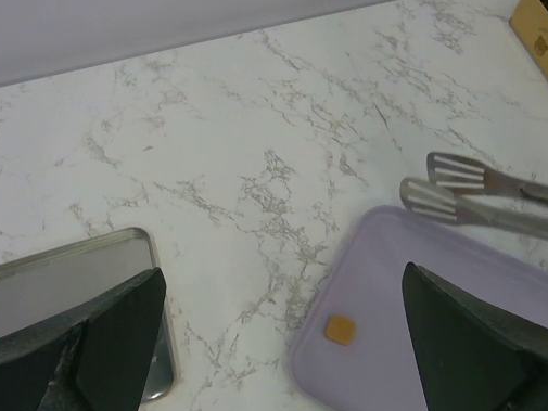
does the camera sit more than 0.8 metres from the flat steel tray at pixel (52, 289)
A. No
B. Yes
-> A. No
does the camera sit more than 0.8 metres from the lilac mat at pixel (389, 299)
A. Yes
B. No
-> B. No
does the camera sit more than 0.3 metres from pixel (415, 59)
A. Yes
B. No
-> A. Yes
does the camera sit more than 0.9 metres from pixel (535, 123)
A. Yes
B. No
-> B. No
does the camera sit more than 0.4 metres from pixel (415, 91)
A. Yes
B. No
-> A. Yes
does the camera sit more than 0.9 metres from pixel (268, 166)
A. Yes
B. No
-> B. No
